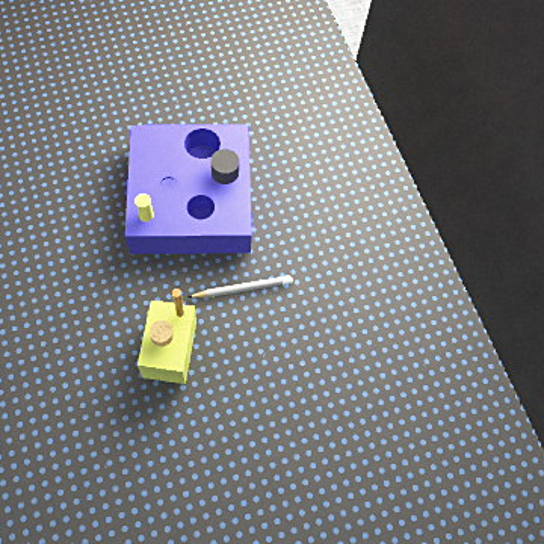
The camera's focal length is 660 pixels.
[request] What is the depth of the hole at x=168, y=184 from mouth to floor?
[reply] 0.3 centimetres
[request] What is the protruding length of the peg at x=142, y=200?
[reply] 3.3 centimetres
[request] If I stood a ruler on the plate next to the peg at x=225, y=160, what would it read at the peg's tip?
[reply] 2.3 centimetres
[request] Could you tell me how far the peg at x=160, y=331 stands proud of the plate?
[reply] 1.5 centimetres
